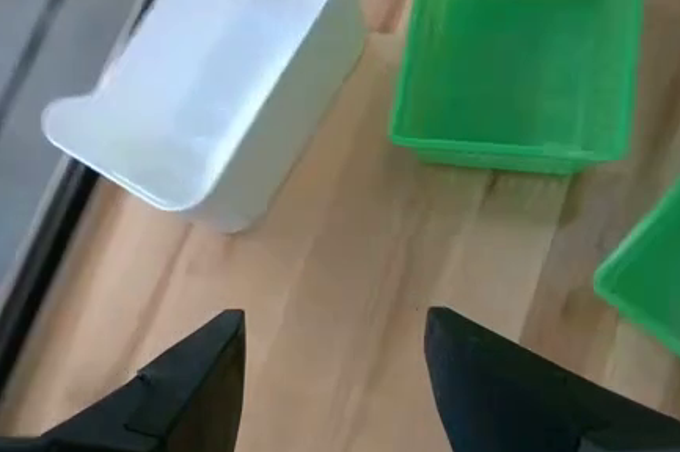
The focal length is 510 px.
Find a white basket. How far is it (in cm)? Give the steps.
Pixel: (192, 124)
Opposite edges: (145, 17), (317, 123)
Span in pixels = √((317 - 145)² + (123 - 17)²) = 202 px
True span ≈ 14.7 cm
Depth = focal length × true span / span in pixels = 510 × 14.7 / 202 = 37.1 cm
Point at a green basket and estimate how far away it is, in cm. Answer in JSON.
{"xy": [520, 55], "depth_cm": 32.0}
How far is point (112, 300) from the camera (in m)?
0.373
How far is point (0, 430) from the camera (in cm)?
37.6
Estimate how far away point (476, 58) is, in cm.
32.9
